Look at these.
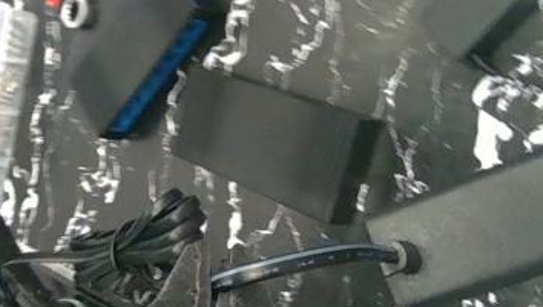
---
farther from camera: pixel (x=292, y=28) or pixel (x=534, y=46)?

pixel (x=292, y=28)

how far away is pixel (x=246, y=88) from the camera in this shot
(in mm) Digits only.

432

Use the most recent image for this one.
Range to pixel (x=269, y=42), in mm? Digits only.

455

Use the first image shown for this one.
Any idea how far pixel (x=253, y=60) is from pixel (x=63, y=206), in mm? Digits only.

244

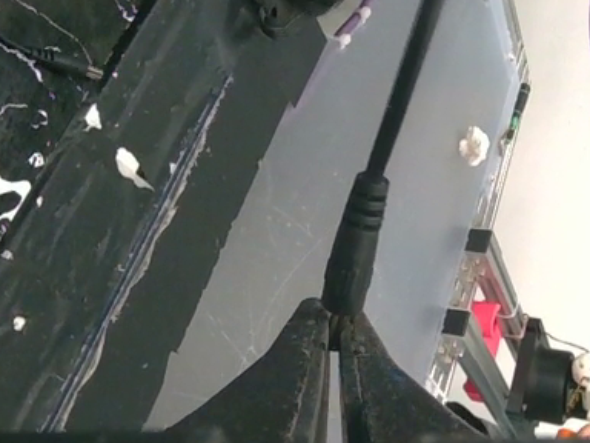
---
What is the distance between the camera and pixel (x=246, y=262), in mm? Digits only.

417

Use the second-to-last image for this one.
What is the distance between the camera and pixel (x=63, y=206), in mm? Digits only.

590

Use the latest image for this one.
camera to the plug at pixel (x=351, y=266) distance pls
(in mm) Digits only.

133

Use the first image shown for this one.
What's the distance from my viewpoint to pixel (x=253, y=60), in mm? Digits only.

462

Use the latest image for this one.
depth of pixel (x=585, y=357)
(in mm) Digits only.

950

